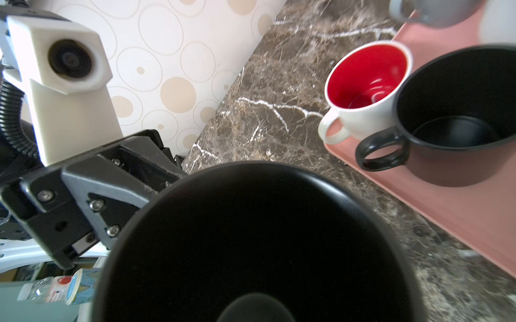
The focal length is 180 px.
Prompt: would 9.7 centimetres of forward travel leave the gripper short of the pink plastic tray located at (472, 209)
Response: no

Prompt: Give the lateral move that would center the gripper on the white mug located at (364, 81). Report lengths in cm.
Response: 14.4 centimetres to the right

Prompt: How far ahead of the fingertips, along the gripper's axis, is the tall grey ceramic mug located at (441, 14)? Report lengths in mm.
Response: around 207 millimetres

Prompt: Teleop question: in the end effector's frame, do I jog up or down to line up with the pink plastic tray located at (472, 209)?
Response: down

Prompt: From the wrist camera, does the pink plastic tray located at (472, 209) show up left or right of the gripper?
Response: right

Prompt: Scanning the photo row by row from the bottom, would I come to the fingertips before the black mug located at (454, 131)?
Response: yes

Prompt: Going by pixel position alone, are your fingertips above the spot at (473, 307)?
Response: yes

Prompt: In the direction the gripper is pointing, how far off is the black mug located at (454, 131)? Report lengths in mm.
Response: around 122 millimetres

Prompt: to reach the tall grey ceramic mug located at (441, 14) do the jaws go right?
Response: yes

